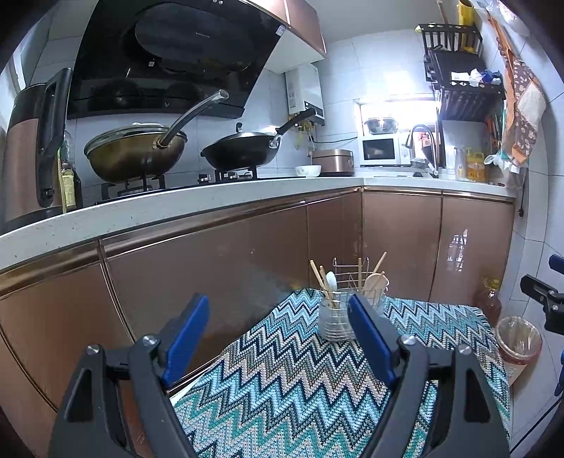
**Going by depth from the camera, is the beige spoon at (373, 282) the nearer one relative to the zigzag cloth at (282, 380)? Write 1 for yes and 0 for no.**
0

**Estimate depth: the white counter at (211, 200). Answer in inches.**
15.5 inches.

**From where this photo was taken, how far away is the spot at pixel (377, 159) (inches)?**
58.6 inches.

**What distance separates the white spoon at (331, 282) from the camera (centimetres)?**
41.5 centimetres.

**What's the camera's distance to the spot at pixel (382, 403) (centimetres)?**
24.4 centimetres.

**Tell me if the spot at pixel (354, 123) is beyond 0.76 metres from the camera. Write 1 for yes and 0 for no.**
1

